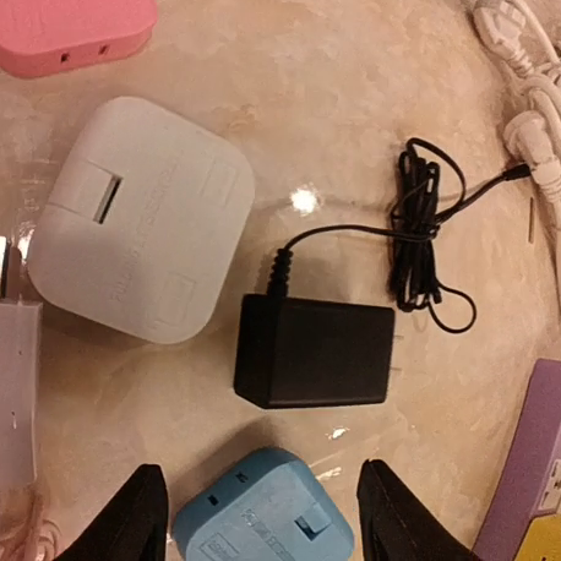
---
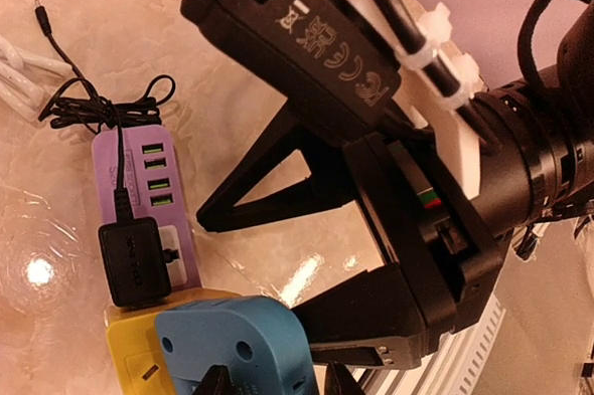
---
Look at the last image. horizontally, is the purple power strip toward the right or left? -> Left.
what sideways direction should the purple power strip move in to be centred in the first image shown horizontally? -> Left.
